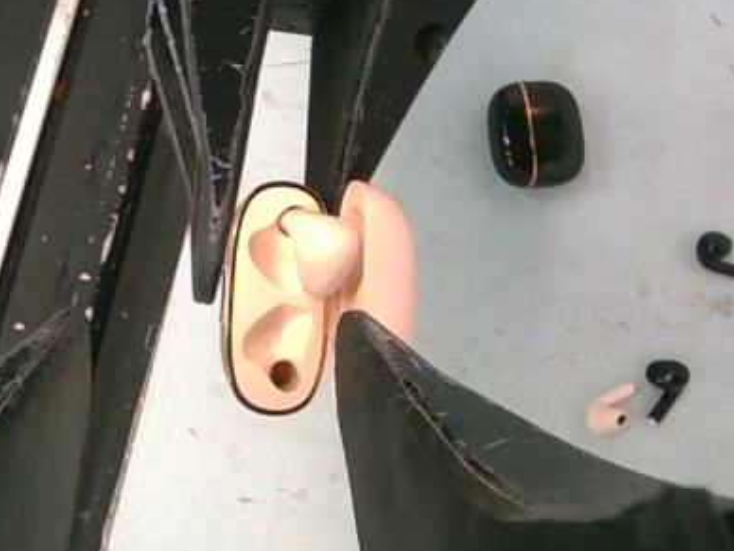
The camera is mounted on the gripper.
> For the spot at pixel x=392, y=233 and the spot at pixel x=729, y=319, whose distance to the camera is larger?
spot at pixel x=729, y=319
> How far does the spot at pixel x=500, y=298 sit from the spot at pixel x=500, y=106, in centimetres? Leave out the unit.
9.3
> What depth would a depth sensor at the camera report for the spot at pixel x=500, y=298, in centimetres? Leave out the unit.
41.8
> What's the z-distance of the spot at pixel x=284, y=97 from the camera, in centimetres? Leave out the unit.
41.0
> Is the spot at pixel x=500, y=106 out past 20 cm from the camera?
yes
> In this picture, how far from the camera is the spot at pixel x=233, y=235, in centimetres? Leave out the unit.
19.2
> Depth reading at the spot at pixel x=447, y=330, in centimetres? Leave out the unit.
41.0
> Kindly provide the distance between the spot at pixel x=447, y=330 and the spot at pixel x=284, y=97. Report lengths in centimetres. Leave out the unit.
14.1
